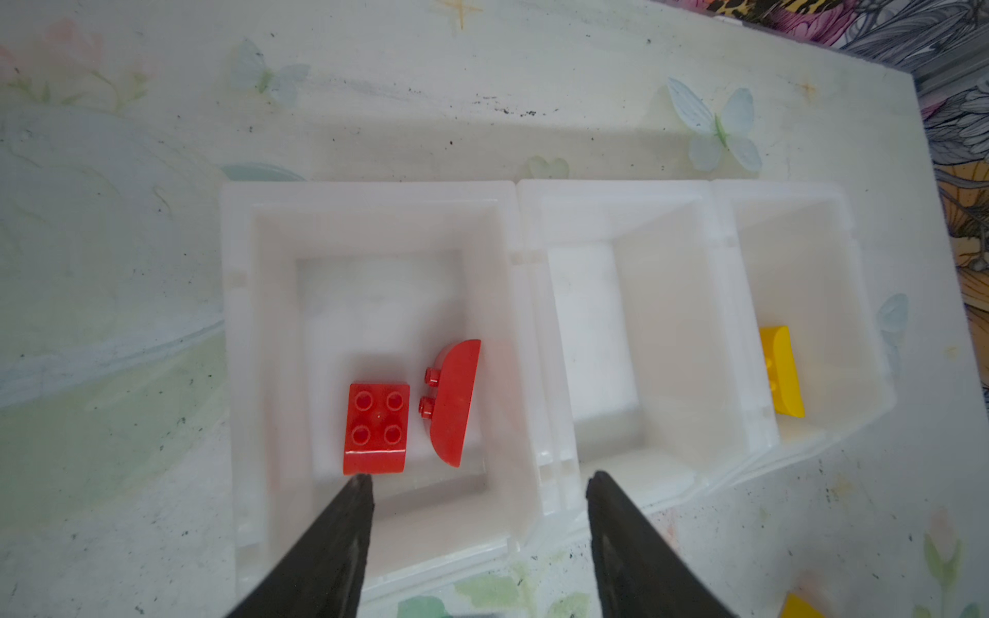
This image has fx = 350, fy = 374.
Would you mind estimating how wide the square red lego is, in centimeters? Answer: 3.1 centimeters
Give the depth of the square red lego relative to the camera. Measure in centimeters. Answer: 18.4 centimeters
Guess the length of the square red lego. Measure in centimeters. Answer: 4.6 centimeters
